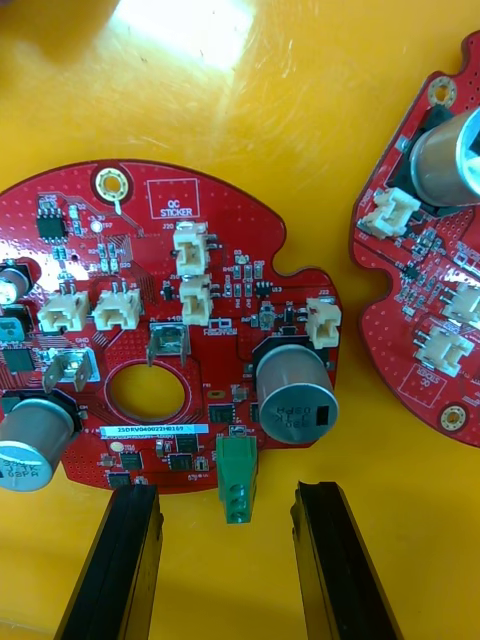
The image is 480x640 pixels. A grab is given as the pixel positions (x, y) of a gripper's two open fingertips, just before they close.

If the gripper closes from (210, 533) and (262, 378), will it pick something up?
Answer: No

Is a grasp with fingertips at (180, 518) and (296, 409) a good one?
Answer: No

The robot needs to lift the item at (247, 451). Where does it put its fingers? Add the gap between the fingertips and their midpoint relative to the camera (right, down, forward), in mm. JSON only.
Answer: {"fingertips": [[176, 466], [294, 468]], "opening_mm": 32, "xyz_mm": [1, 42, 105]}

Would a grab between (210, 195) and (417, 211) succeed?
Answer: No

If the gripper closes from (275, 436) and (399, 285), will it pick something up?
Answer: Yes

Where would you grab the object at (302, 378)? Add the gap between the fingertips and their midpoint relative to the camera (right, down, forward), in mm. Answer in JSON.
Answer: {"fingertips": [[206, 354], [376, 360]], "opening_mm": 38, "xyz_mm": [14, 10, 87]}

